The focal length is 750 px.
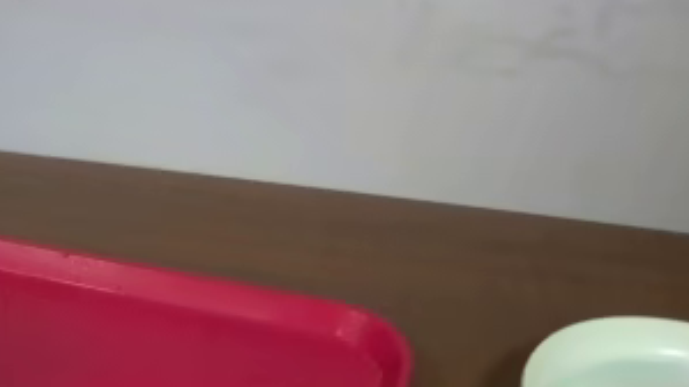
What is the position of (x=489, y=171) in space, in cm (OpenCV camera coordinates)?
(12.4, -1.7, 64.7)

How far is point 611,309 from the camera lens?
0.517m

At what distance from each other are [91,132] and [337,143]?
21.2cm

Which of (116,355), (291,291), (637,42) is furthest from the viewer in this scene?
(637,42)

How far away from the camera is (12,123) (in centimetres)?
64.8

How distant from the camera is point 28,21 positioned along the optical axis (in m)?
0.613

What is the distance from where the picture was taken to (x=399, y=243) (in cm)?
57.6

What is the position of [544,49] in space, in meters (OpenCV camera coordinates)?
(0.158, -0.112, 0.605)

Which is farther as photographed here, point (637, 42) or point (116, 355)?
point (637, 42)

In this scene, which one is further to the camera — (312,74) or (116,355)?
(312,74)

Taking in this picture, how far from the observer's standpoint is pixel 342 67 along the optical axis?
61.7 cm

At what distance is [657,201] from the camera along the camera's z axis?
0.653 meters

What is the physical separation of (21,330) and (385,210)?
12.37 inches

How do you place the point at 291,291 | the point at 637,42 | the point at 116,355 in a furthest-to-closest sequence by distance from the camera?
the point at 637,42
the point at 291,291
the point at 116,355

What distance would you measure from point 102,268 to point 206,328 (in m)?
0.082

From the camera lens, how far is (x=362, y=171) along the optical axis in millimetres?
652

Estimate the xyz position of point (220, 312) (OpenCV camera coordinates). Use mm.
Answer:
(-75, 72, 445)

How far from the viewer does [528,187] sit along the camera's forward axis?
25.66 inches

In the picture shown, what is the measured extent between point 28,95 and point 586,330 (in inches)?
19.10

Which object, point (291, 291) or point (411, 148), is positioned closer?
point (291, 291)

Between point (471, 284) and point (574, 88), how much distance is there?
19.8cm

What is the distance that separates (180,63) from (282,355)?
300 mm

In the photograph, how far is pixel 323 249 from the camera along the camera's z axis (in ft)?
1.803
